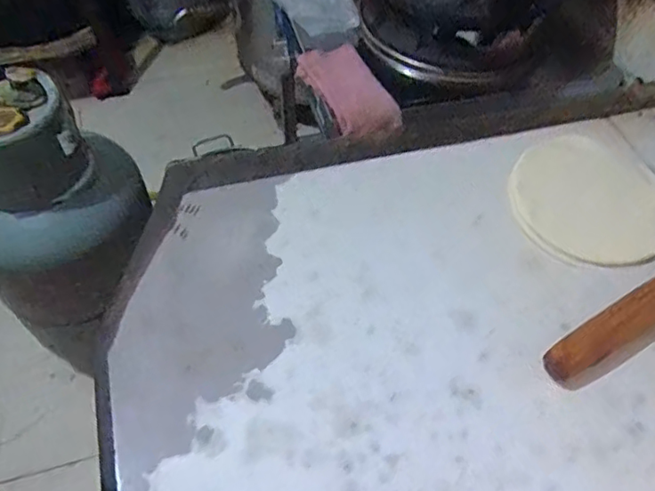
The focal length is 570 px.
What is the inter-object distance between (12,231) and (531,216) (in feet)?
2.685

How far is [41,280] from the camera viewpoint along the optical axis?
3.420 feet

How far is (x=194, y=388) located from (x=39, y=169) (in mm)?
591

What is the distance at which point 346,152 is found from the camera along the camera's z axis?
658 mm

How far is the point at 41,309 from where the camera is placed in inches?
42.38

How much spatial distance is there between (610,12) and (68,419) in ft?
4.379

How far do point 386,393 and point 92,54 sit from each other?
1570 millimetres

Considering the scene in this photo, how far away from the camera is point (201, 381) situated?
1.567 ft

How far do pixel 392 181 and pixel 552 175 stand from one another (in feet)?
0.573

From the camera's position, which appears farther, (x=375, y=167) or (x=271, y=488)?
(x=375, y=167)

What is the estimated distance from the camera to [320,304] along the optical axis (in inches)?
20.74

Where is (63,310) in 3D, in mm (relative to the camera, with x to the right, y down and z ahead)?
(-484, 120, 1091)

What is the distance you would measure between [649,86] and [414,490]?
61.8cm

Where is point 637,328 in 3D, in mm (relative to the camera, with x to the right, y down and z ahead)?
(272, 73, 483)

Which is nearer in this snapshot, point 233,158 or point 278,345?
point 278,345

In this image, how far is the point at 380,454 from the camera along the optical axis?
0.443 meters

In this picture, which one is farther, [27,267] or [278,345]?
[27,267]

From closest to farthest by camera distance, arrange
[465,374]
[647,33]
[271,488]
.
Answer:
[271,488] < [465,374] < [647,33]

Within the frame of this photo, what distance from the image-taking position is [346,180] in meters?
0.609

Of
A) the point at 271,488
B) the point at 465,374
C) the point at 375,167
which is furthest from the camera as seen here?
the point at 375,167

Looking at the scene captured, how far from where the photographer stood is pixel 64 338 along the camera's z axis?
1.143 metres

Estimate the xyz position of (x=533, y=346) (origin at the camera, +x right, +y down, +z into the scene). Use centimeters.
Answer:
(18.4, 9.0, 49.7)

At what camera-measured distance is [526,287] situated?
53.7 centimetres
